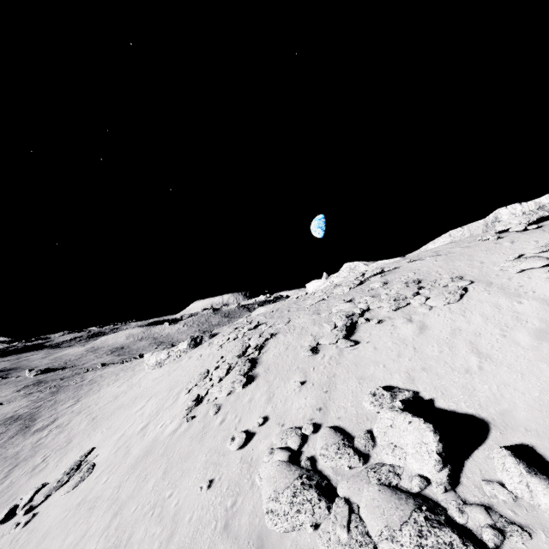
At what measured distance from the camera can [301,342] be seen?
61.1 ft

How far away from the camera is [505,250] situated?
17.2 meters

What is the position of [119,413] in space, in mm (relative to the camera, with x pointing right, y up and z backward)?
(-14260, -12759, -25281)

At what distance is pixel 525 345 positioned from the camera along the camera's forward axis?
1053 centimetres

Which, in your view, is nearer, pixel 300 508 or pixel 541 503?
pixel 541 503

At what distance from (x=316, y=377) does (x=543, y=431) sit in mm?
8537

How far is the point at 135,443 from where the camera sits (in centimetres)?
1750

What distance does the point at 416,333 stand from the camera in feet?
45.9

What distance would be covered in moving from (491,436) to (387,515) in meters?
4.03

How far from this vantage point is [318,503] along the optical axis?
8.18 meters

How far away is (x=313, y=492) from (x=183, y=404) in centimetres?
1332

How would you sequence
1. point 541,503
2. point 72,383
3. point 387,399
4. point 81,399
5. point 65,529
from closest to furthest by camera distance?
point 541,503 < point 387,399 < point 65,529 < point 81,399 < point 72,383

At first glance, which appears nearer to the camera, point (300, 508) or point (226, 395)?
point (300, 508)

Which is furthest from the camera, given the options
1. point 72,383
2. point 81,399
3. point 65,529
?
point 72,383

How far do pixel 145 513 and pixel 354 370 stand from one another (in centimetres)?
1079

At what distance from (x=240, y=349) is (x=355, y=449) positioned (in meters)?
13.8

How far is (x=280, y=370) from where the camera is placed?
16.4m

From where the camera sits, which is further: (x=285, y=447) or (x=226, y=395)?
(x=226, y=395)

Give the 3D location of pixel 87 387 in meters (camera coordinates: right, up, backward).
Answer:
(-31.94, -19.22, -46.78)

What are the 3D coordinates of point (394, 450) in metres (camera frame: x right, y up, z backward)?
(3.77, -5.55, -8.64)

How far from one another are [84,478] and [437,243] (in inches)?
1384

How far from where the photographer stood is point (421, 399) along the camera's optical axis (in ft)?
34.2

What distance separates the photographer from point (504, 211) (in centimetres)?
2661
